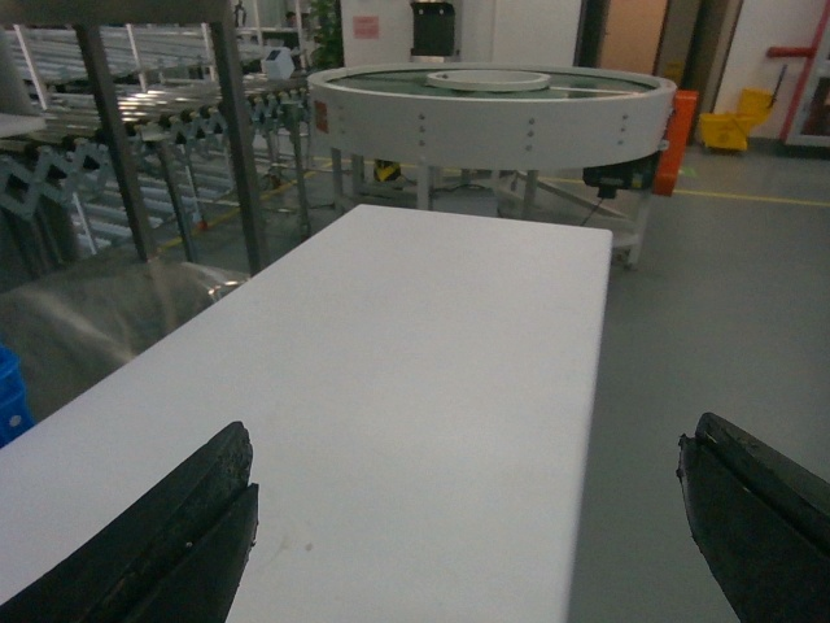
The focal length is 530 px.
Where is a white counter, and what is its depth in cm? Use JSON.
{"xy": [415, 362], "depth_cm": 58.3}
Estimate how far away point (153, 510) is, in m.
0.077
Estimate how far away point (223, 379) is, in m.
0.553
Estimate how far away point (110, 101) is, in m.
1.248
